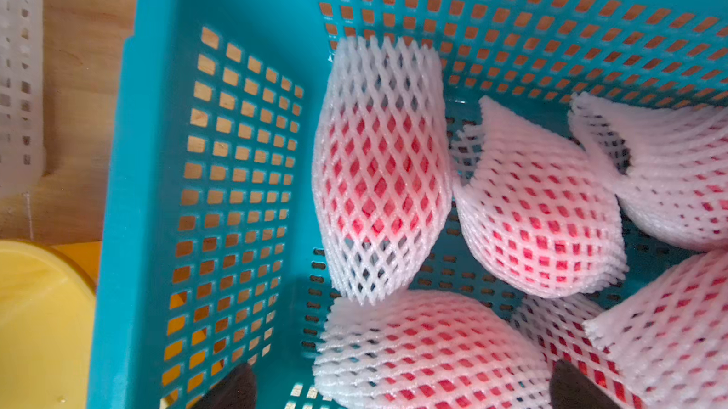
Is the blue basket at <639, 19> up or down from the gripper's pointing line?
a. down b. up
b
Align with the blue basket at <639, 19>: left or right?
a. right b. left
a
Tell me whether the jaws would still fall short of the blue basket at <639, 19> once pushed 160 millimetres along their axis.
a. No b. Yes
a
